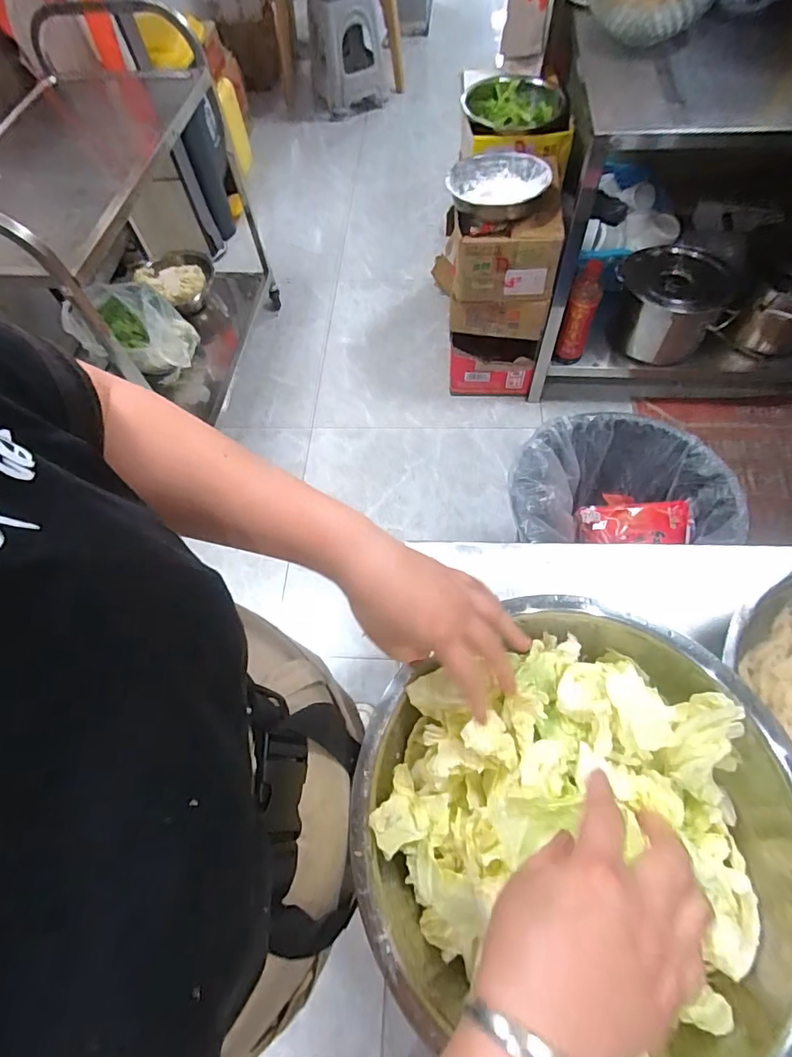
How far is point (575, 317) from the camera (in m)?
1.435
